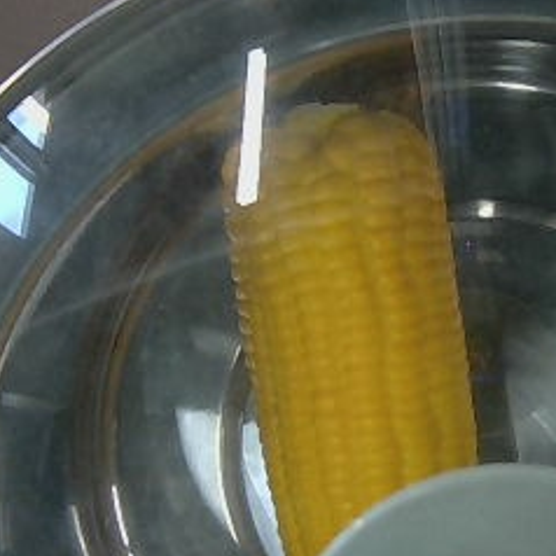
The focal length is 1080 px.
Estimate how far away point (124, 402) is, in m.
0.246
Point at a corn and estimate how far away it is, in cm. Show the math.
Position in the image: (342, 251)
Opposite edges: (246, 351), (461, 320)
Size in the image = √((461 − 246)² + (351 − 320)²) = 217 px
Physical size ≈ 4.8 cm
Distance = focal length × physical size / size in the image = 1080 × 4.8 / 217 = 23.9 cm
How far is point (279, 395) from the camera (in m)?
0.238
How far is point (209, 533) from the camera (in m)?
0.266
